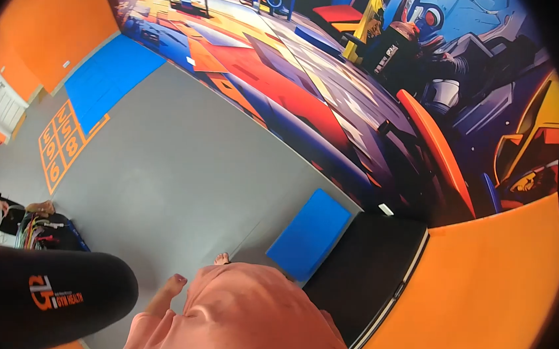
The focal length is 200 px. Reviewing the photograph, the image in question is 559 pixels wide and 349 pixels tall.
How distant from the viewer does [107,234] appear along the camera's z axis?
1143 mm

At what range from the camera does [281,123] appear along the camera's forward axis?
5.019ft

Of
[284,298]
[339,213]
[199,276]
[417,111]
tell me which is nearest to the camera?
[284,298]

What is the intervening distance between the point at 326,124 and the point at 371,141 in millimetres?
298

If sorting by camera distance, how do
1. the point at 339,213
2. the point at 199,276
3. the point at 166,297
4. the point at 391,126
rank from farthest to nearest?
1. the point at 339,213
2. the point at 391,126
3. the point at 199,276
4. the point at 166,297

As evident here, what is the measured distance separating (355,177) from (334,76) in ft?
2.443

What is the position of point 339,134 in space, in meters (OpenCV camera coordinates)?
(0.362, -0.241, 1.162)

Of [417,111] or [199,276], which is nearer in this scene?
[199,276]

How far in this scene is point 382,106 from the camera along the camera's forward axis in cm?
80.2

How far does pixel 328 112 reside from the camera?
108.6 centimetres

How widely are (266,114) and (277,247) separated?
0.998 metres

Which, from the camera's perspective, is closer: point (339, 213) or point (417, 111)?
point (417, 111)

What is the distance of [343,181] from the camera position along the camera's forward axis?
4.912ft

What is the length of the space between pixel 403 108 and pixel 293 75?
23.82 inches

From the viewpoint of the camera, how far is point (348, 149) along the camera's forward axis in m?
1.219

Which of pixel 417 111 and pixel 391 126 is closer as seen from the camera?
pixel 417 111

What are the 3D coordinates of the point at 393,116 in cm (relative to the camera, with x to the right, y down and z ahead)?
(52.0, -26.6, 79.0)

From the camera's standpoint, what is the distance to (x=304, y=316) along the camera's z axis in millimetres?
315

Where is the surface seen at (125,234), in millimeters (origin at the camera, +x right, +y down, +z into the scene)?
(-1245, 481, 1250)

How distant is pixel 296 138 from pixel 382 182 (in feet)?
2.369

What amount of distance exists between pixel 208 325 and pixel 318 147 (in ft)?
4.317

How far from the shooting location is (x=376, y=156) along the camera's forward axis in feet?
3.580

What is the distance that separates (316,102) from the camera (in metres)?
1.085
